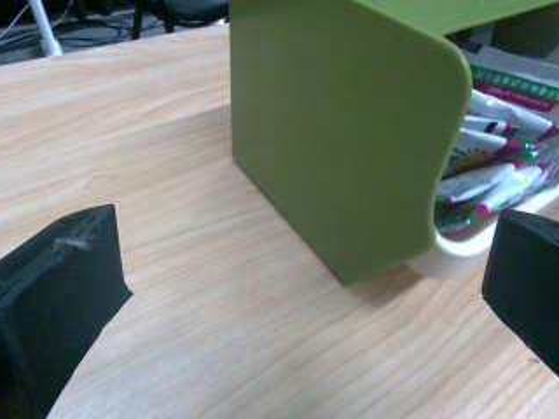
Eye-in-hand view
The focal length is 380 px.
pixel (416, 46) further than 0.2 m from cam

no

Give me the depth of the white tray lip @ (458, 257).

0.140 m

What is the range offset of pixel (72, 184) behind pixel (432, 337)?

0.050 m

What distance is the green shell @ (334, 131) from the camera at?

0.157 m

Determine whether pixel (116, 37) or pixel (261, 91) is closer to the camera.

pixel (261, 91)

